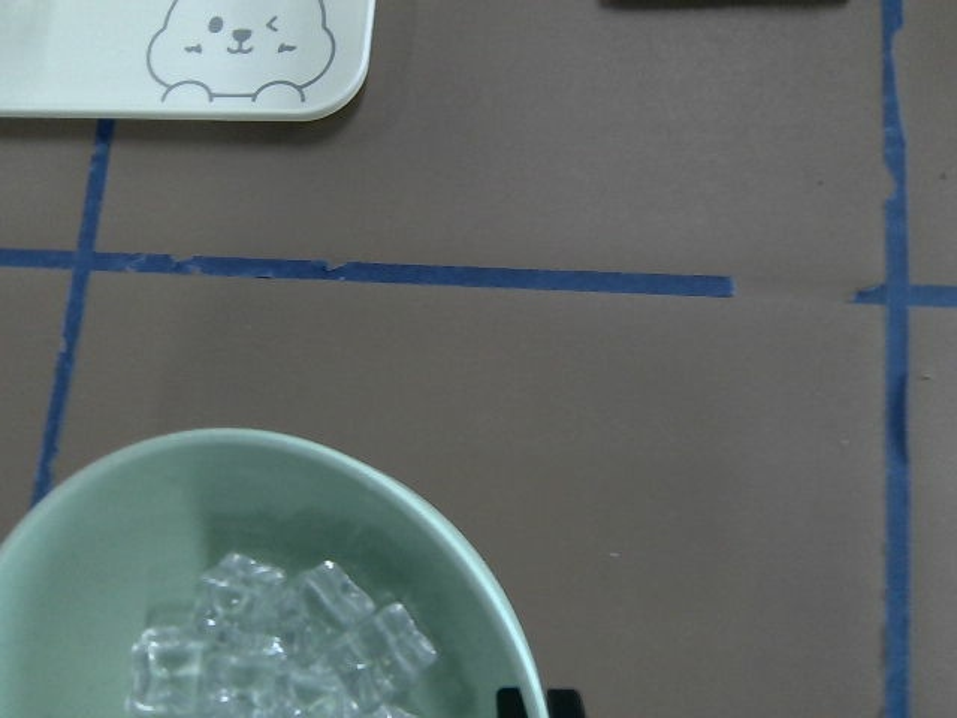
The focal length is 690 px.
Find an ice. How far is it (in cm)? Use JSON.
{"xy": [168, 654], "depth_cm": 20.0}
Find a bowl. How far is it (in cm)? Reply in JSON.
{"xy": [117, 545], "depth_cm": 19.8}
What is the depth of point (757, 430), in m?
0.31
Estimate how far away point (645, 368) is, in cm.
32.2
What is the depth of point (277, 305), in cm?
34.6
